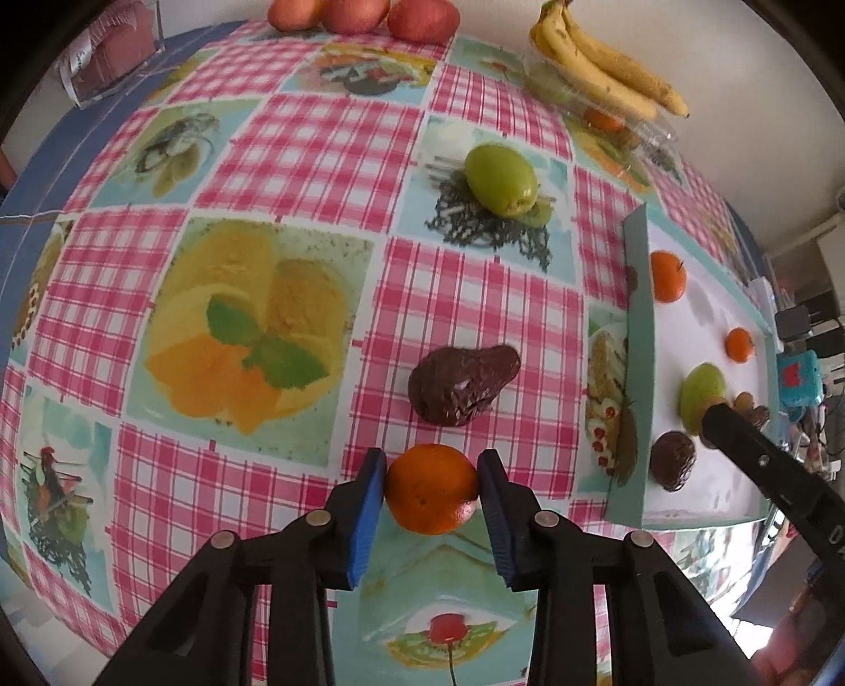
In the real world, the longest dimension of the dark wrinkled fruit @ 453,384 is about 4.1 cm.
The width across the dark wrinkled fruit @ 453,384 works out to 2.9 cm.
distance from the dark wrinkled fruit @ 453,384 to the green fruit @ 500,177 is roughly 11.9 cm
